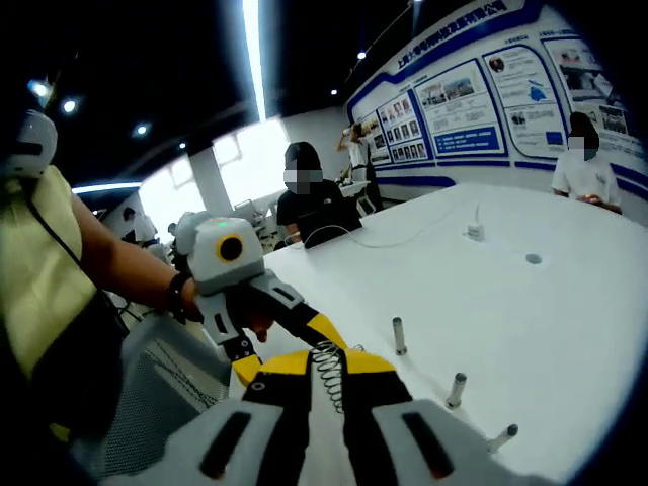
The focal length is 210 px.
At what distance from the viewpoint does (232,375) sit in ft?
0.940

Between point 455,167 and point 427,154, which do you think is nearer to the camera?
point 455,167

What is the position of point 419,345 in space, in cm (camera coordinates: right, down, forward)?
(12.4, 12.9, 24.7)

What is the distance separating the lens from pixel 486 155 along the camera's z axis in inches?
65.47

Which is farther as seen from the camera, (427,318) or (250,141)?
(250,141)

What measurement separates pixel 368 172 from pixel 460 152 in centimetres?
121.8

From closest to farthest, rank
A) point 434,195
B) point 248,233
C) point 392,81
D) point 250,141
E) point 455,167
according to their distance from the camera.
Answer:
point 248,233 < point 434,195 < point 455,167 < point 392,81 < point 250,141

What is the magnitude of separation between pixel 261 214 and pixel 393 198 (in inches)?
108.47

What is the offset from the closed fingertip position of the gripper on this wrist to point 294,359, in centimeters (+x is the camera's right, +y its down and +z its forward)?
(-2.0, -1.0, -3.5)

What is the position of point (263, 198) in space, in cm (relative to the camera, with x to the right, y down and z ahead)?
(-141.7, -113.8, 449.8)

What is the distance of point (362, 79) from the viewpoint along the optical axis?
3040 mm

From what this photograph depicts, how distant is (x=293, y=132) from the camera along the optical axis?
168.05 inches

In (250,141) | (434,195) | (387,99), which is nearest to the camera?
(434,195)

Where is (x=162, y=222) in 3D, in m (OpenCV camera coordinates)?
(-3.985, -0.673, 3.986)

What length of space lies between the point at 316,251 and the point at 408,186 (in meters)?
3.327

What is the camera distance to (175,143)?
11.069 ft

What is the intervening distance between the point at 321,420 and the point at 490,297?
11.99 inches

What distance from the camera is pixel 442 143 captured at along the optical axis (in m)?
2.226

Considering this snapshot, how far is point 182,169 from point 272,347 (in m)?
5.165

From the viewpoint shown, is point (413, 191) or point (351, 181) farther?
point (413, 191)

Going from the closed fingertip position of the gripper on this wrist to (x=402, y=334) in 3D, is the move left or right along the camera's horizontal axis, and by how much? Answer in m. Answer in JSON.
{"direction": "right", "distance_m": 0.088}

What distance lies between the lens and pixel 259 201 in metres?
4.492

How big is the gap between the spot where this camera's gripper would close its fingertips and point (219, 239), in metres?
0.133

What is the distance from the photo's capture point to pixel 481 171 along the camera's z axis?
1840 mm

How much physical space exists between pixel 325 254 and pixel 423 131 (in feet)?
9.251

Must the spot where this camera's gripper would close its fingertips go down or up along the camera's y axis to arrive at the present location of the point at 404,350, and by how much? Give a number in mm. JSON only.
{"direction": "down", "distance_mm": 71}

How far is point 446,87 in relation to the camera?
64.48 inches
